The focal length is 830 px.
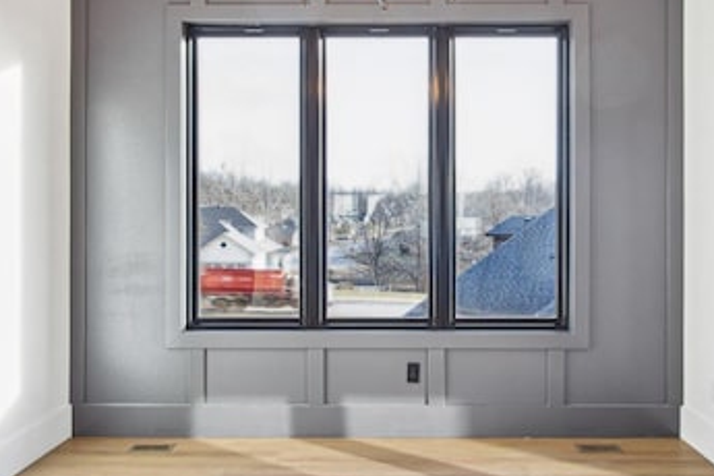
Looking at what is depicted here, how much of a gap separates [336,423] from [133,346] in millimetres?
1238

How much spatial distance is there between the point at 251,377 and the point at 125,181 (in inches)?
52.5

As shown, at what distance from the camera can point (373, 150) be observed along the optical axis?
4.89m

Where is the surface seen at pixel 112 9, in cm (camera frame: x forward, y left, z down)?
(479, 139, -130)

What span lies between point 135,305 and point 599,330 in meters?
2.65

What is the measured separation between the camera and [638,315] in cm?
472

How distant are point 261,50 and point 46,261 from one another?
1686mm

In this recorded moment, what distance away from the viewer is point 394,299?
493cm

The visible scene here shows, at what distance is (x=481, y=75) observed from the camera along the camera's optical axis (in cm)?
484

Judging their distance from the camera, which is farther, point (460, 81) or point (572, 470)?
point (460, 81)

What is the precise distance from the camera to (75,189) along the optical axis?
479 cm

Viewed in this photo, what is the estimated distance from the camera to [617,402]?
15.6ft

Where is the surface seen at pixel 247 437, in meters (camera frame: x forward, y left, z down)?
(4.79, 0.62, 1.13)

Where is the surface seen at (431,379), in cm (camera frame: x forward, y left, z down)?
(479, -43, 81)

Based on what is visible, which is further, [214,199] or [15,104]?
[214,199]

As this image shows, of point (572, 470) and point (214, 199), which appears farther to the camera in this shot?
point (214, 199)

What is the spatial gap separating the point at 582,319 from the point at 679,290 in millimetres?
583

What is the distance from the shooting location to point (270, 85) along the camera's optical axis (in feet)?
16.1

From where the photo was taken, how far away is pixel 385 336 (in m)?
4.78

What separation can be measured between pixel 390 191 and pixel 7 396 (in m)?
2.28

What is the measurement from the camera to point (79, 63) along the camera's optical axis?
479cm
